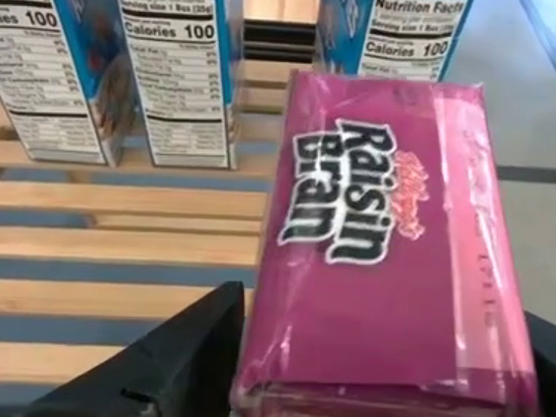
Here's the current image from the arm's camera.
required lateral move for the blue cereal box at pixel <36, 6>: Left
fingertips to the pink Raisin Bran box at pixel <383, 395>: 4.3 centimetres
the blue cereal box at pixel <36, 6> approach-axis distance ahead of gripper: 9.4 centimetres
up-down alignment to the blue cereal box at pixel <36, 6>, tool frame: 7.1 centimetres up
